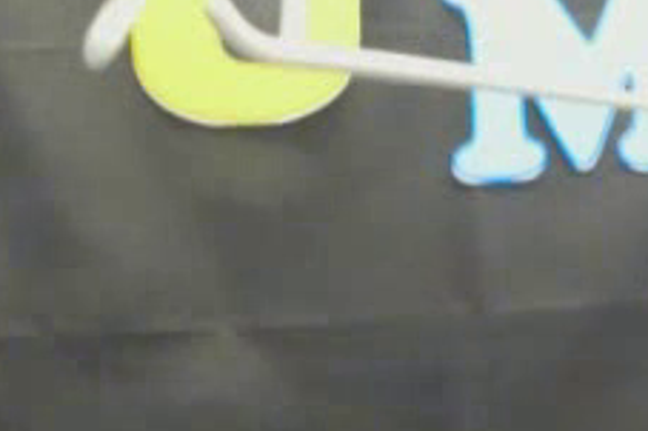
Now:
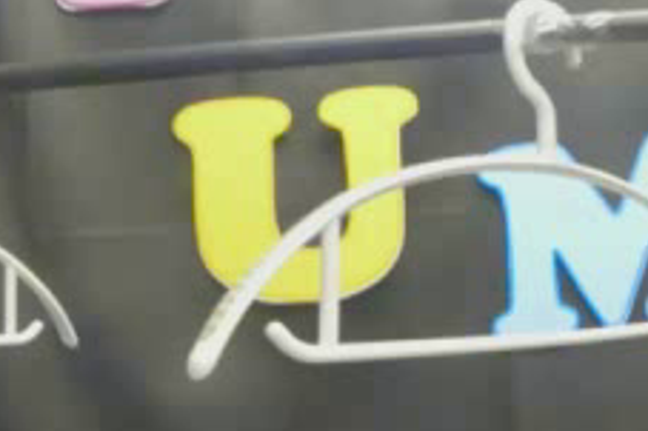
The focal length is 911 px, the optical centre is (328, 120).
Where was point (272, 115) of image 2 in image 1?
out of view
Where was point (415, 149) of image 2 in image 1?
out of view
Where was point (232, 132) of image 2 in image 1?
out of view
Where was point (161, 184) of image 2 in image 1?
out of view
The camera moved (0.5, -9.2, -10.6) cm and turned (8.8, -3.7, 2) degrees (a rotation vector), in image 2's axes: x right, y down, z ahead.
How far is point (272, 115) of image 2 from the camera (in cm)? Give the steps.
Same point in image 1: out of view, so can't triangulate
Estimated depth ≈ 123.8 cm
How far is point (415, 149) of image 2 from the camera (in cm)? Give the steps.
Same point in image 1: out of view, so can't triangulate
Estimated depth ≈ 123.2 cm
